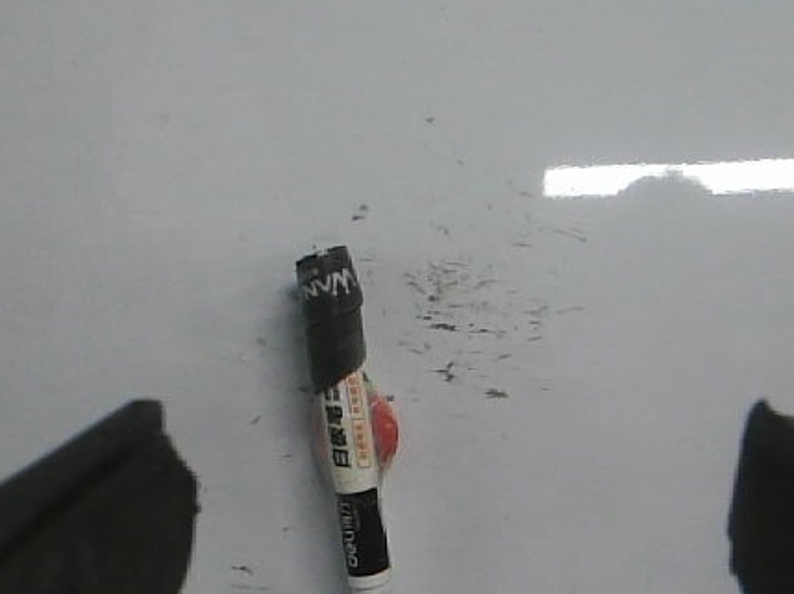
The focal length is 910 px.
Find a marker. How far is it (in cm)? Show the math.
Position in the image: (330, 289)
Edges: (319, 457), (378, 450)
Size in the image = √((378 − 319)² + (457 − 450)²) = 59 px
Physical size ≈ 2.1 cm
Distance = focal length × physical size ÷ size in the image = 910 × 2.1 ÷ 59 = 32.4 cm
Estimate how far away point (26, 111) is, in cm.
32.5
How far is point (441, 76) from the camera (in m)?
0.323
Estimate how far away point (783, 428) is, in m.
0.102
